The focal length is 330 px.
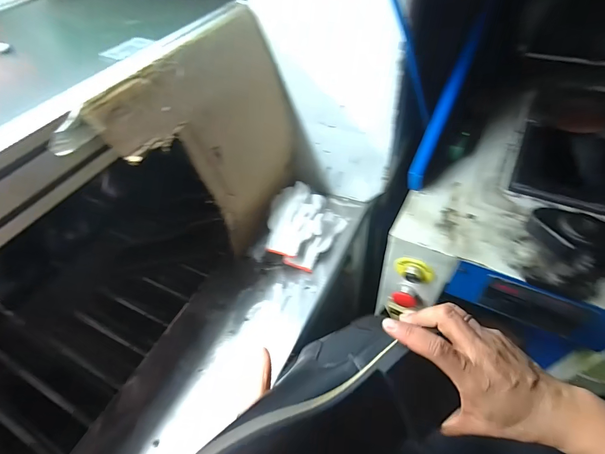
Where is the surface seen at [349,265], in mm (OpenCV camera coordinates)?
(128, 107, 894)

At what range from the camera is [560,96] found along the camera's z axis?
65.3cm

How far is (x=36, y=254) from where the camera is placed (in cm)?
76.3

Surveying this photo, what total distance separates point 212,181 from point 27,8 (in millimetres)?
640

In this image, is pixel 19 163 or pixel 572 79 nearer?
pixel 19 163

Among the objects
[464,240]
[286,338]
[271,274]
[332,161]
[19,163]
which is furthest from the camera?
[332,161]

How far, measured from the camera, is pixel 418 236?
1.573ft

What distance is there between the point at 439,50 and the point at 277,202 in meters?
0.410

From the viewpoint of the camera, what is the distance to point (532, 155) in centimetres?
55.4

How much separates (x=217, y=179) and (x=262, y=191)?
13.9 cm

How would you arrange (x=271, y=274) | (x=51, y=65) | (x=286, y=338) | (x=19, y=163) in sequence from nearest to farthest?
(x=19, y=163) → (x=286, y=338) → (x=271, y=274) → (x=51, y=65)

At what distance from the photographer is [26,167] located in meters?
0.337

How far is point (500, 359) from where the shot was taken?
28.6 centimetres

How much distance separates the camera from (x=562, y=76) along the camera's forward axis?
27.57 inches

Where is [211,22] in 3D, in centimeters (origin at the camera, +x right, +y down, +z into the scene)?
(-14.3, -32.1, 51.2)

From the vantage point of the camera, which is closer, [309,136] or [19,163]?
[19,163]

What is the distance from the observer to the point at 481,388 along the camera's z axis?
0.273 m

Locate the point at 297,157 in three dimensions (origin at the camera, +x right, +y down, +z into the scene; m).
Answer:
(-0.011, -0.162, 0.759)

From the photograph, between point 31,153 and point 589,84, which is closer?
point 31,153

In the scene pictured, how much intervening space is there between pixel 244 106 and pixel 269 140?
8.9cm

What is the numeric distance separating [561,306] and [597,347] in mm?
83

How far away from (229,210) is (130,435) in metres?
0.384

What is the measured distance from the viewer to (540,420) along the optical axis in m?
0.271
